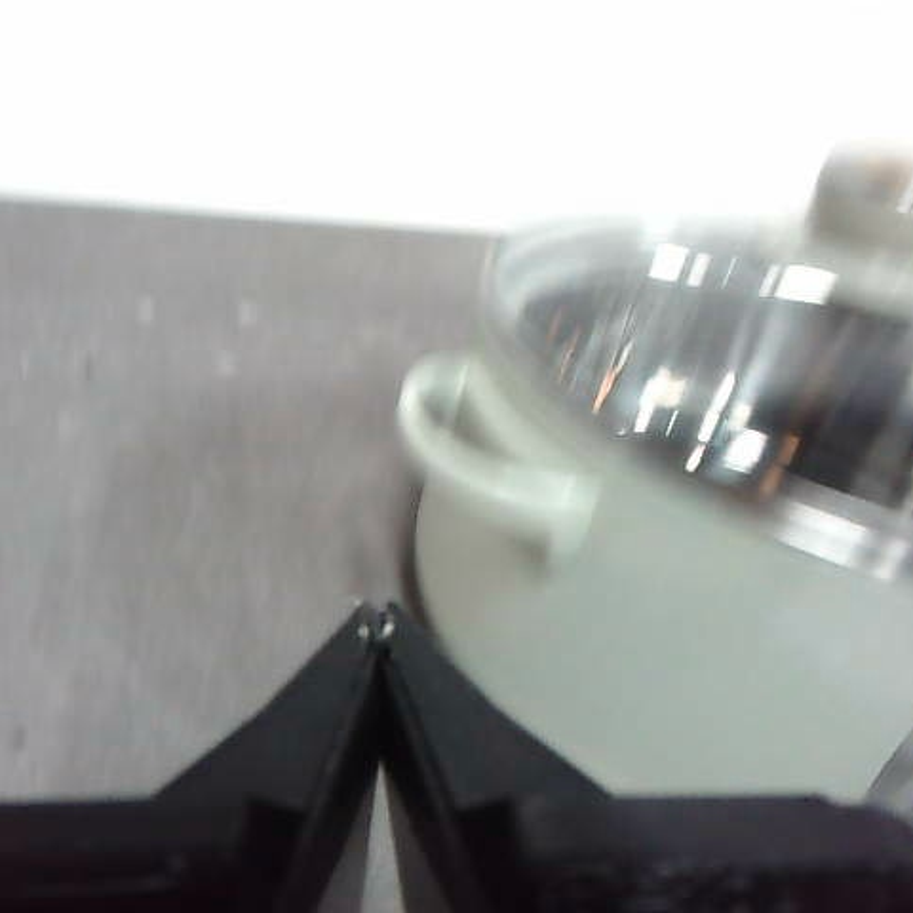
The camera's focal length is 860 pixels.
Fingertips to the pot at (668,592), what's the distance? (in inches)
4.6 in

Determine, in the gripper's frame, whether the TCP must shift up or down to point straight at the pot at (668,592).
down

